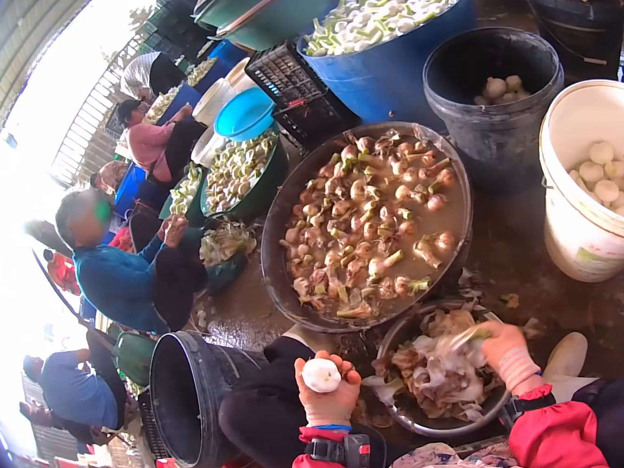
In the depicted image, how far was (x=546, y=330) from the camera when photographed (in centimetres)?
47.3

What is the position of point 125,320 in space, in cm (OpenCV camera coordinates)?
(-100.1, 43.5, 121.3)

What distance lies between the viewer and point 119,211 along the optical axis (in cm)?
212.7

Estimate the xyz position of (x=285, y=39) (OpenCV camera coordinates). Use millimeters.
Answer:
(-150, -750, 940)

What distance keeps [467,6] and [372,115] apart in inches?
19.32

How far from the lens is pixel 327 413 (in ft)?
1.270

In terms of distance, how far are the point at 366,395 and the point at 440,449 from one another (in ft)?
1.275

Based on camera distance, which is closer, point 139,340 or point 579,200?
point 579,200

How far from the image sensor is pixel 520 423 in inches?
9.76

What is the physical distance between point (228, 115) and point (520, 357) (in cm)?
148.9

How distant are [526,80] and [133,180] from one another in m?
2.693

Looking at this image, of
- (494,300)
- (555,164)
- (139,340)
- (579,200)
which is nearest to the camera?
(579,200)

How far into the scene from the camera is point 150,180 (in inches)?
82.72

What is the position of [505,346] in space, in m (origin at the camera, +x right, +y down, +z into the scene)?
(0.271, 0.171, 0.324)

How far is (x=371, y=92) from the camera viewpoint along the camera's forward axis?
0.760 metres

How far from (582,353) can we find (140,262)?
1.445m

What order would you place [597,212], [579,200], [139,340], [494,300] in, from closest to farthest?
[597,212], [579,200], [494,300], [139,340]

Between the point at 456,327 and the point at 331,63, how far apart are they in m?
0.749

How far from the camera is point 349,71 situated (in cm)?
69.5

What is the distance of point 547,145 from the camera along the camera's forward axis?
0.307 meters

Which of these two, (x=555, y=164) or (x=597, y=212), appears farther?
(x=555, y=164)

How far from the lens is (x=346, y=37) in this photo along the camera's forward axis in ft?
2.271
